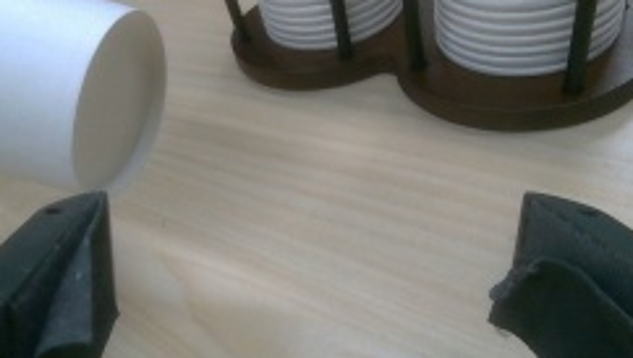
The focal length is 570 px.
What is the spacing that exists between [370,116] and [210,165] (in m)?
0.076

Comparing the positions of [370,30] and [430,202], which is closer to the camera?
[430,202]

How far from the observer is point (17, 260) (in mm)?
70

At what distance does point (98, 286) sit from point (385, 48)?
21.7 centimetres

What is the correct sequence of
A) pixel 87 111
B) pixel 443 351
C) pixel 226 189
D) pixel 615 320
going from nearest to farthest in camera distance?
pixel 615 320, pixel 87 111, pixel 443 351, pixel 226 189

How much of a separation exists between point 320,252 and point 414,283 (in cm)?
3.6

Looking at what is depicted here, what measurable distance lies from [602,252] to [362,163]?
16.0 cm

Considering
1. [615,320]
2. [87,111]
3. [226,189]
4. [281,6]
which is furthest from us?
[281,6]

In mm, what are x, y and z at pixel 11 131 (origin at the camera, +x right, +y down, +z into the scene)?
(-75, -12, 134)

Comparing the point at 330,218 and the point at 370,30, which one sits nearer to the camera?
the point at 330,218

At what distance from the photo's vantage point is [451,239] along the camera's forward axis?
0.660 ft

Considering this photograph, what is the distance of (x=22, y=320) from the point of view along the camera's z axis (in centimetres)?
6.3

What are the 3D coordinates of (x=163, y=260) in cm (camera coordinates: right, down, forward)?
(-6.1, 3.2, 22.1)

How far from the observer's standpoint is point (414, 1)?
23.7cm

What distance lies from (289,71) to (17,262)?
0.223 meters

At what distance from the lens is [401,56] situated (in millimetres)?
269

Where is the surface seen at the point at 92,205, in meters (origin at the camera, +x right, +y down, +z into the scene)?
(-0.036, 0.004, 0.088)

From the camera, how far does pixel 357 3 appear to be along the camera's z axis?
0.884 feet

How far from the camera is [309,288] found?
198 millimetres

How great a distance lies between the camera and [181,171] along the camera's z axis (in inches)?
10.23

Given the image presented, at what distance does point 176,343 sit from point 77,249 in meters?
0.121

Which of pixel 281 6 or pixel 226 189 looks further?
pixel 281 6

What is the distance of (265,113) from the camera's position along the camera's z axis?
27.8cm
